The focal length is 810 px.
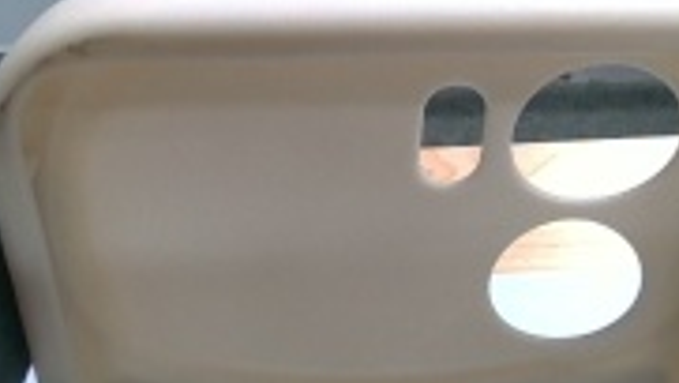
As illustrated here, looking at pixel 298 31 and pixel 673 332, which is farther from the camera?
pixel 673 332

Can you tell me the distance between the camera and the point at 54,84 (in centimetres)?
6.8

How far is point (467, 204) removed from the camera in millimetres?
81

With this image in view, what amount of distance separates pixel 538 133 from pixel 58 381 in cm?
147.9

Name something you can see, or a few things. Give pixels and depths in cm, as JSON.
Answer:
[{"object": "cream phone case", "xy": [410, 287], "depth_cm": 8.5}]

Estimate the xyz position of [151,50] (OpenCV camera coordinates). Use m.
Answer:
(-0.016, -0.012, 0.066)

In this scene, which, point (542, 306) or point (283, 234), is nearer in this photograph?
point (283, 234)

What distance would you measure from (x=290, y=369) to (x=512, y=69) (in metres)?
0.04

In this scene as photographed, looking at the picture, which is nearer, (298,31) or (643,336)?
(298,31)

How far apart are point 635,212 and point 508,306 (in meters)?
0.22

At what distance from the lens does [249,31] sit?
6.5 centimetres

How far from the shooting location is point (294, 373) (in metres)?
0.09

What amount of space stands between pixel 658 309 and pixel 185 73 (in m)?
0.06

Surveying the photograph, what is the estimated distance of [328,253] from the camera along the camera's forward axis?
82mm

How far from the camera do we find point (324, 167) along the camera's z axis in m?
0.08

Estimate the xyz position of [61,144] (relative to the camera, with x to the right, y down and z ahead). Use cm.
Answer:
(-2.5, -0.4, 7.3)

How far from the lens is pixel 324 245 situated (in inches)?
3.21

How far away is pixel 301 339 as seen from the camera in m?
0.09
